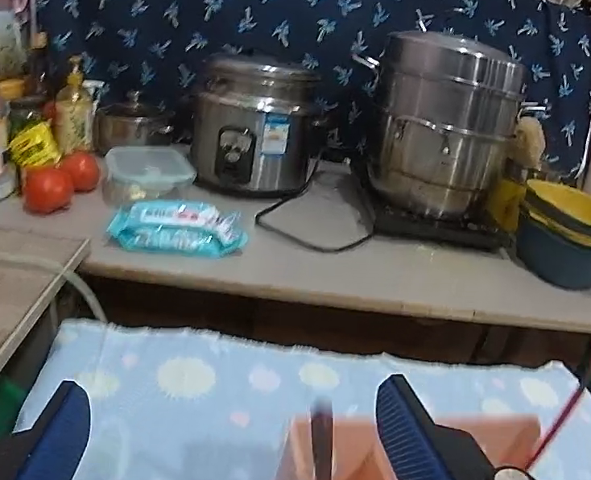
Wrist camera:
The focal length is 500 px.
What's the range from the camera to point (484, 284)? Give it in centimeters. Answer in a sentence.

It's 78.9 cm away.

What's the straight distance from point (484, 284) over to point (100, 140)? Give it in centimeters. Answer in a sentence.

It comes to 84.0 cm.

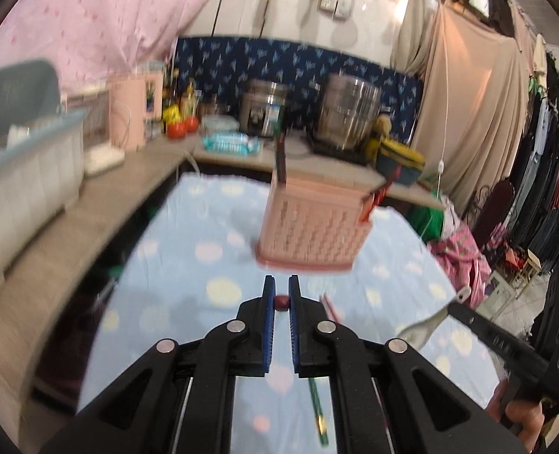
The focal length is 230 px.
What's the range from the camera to point (326, 140)? Give it in centimeters. Answer in a sentence.

It's 93.9 cm away.

What's the straight distance from point (194, 119) over to point (262, 110)? Give it in centimeters. Answer in a sentence.

It comes to 30.1 cm.

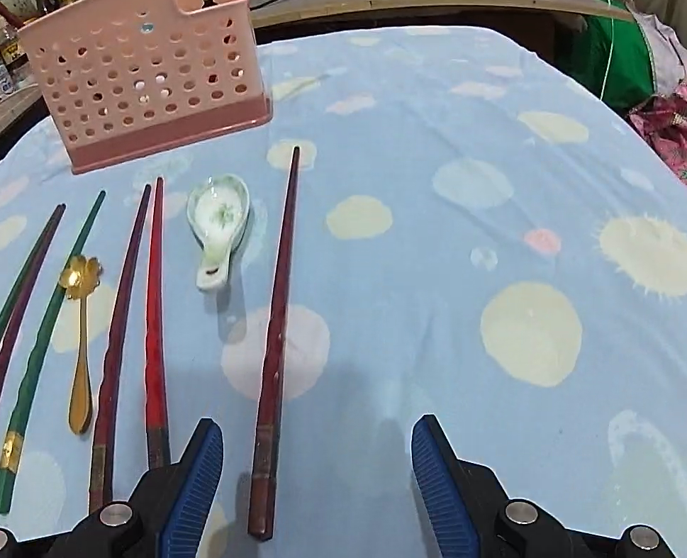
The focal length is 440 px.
What's the range from the camera to point (393, 317)? Give it in centimeters. Answer in a sentence.

It's 18.1 cm away.

What's the straight distance from point (637, 144) over to point (536, 453)? Give it in centimeters. Answer in a sentence.

It comes to 27.2 cm.

